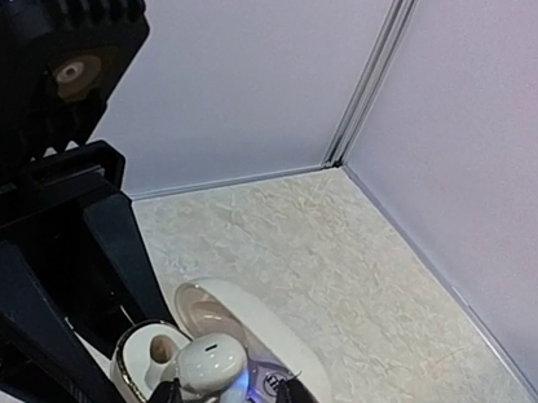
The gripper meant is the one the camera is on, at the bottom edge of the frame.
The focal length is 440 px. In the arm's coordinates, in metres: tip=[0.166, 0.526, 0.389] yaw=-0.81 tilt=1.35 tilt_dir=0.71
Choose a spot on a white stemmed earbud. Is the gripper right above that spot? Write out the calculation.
White stemmed earbud: pixel (211, 367)
Where the gripper would land: (228, 399)
Error right in the picture ≈ -0.005 m
Error up in the picture ≈ 0.005 m
Picture right, in the arm's axes = (cos(yaw), sin(yaw)) = (cos(-0.81), sin(-0.81)) = (0.689, -0.724)
Picture up, in the arm's axes = (-sin(yaw), cos(yaw)) = (0.724, 0.689)
Move = error right × picture right + error up × picture up = -0.005 × (0.689, -0.724) + 0.005 × (0.724, 0.689) = (0.000, 0.007) m
Goal = tip + move = (0.166, 0.526) + (0.000, 0.007) = (0.166, 0.533) m
Length of the move = √(0.000² + 0.007²) = 0.007 m
Lined up (within 0.02 m)? 0.007 < 0.02, so yes
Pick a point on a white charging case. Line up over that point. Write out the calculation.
White charging case: pixel (211, 304)
Where the gripper would land: (228, 399)
Error right in the picture ≈ -0.005 m
Error up in the picture ≈ 0.025 m
Picture right, in the arm's axes = (cos(yaw), sin(yaw)) = (cos(-0.81), sin(-0.81)) = (0.689, -0.724)
Picture up, in the arm's axes = (-sin(yaw), cos(yaw)) = (0.724, 0.689)
Move = error right × picture right + error up × picture up = -0.005 × (0.689, -0.724) + 0.025 × (0.724, 0.689) = (0.015, 0.021) m
Goal = tip + move = (0.166, 0.526) + (0.015, 0.021) = (0.181, 0.547) m
Length of the move = √(0.015² + 0.021²) = 0.026 m
Lined up already (within 0.02 m)? 0.026 ≥ 0.02, so no
